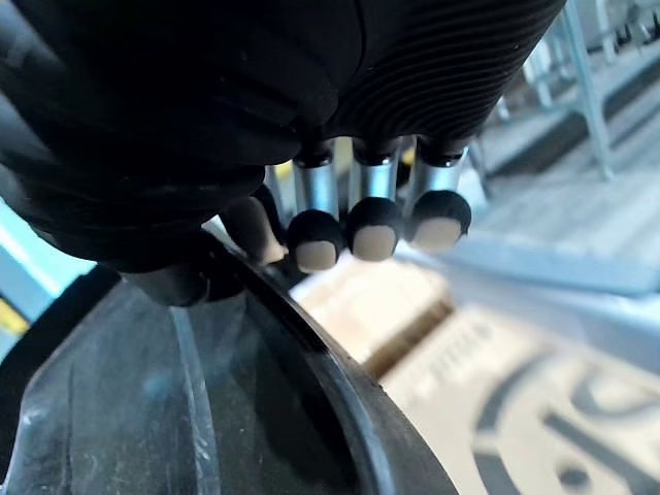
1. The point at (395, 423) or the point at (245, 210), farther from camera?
the point at (245, 210)
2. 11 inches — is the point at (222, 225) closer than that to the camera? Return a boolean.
true
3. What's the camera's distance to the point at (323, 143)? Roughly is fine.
roughly 4 inches
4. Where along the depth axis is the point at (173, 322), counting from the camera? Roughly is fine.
roughly 5 inches
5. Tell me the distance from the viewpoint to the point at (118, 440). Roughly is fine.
roughly 5 inches
